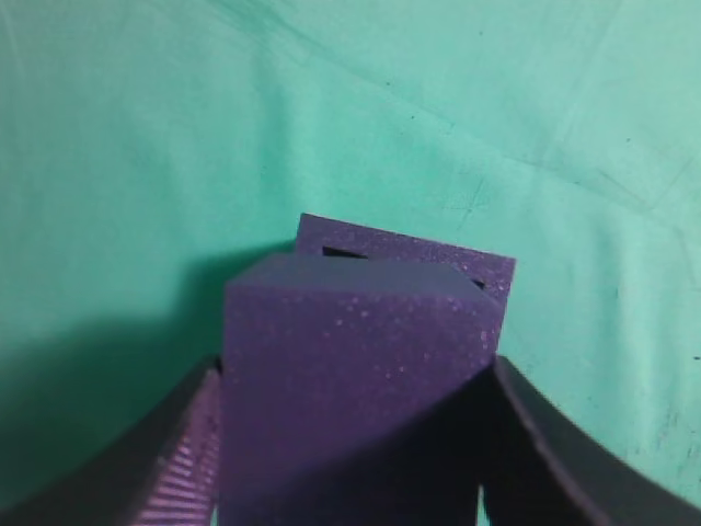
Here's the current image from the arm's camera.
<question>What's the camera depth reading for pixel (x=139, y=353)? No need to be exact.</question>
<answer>30 centimeters.</answer>
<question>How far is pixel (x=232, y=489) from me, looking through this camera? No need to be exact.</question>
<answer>11 centimeters.</answer>
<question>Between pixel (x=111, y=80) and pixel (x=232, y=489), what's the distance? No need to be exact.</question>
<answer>28 centimeters.</answer>
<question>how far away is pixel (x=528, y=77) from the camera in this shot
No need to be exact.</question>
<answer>29 centimeters.</answer>
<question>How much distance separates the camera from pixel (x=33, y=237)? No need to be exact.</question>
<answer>31 centimeters.</answer>
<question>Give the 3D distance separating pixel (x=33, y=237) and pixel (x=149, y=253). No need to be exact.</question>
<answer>7 centimeters.</answer>
